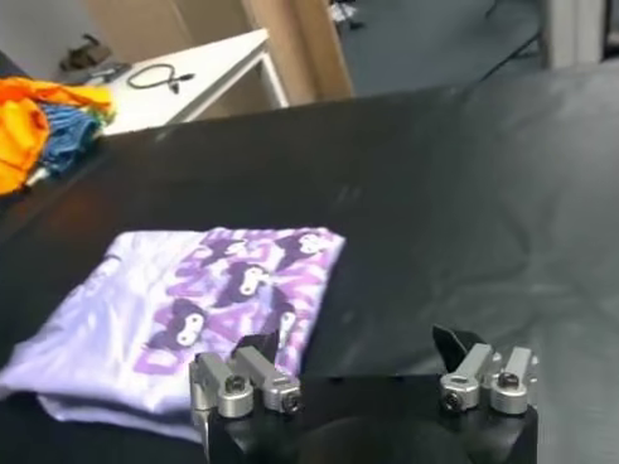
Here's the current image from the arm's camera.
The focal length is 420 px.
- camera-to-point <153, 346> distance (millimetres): 342
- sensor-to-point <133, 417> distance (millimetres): 324
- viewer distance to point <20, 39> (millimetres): 3463
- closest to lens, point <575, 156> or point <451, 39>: point <575, 156>
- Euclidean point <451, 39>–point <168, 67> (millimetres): 2249
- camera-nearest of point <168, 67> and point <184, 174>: point <184, 174>
